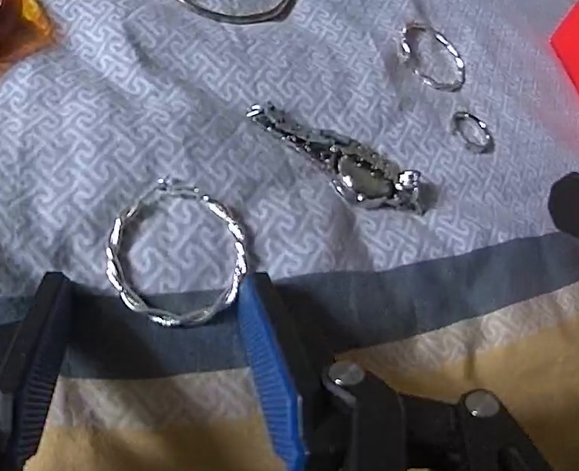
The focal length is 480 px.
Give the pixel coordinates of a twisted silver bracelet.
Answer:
(177, 253)

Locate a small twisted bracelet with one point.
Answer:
(432, 57)

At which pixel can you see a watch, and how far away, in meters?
(348, 160), 0.164 meters

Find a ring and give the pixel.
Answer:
(472,132)

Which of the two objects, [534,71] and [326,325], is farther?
[534,71]

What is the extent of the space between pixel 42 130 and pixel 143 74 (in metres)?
0.04

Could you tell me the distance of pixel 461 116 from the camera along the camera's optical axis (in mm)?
196

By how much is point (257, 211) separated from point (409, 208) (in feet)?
0.19

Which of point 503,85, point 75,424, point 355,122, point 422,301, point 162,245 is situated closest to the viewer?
point 75,424

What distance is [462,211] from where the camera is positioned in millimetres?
173

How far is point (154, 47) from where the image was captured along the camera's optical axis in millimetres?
156

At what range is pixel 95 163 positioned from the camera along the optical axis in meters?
0.13

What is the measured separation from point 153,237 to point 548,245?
160mm

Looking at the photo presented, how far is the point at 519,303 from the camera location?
164 mm

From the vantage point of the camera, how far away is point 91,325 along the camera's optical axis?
11.0 cm

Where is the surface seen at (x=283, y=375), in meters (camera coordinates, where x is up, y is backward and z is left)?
(-0.026, -0.086, 0.000)

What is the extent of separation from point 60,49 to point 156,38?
36 mm

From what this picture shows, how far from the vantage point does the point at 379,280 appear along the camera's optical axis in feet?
0.48

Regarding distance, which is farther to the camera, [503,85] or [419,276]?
[503,85]

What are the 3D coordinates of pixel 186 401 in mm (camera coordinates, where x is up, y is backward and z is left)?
(-42, -111, 23)

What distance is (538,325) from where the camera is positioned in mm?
163
